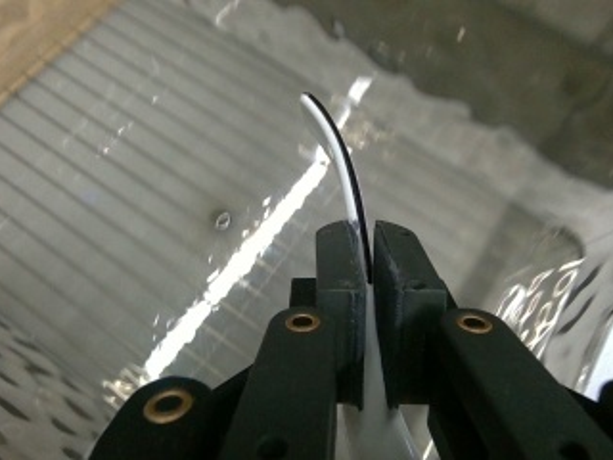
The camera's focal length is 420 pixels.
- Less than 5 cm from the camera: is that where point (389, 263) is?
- Nope
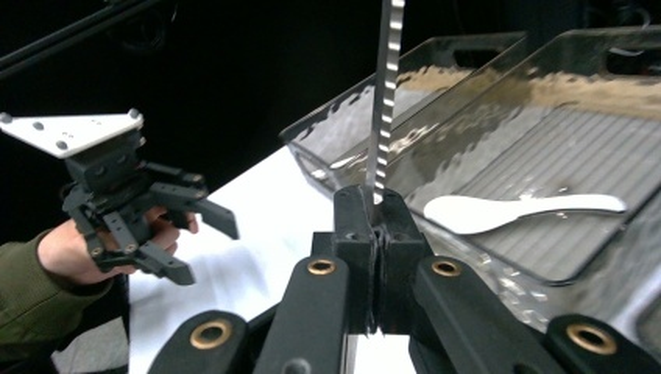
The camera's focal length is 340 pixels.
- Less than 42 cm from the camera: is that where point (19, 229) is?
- Nope
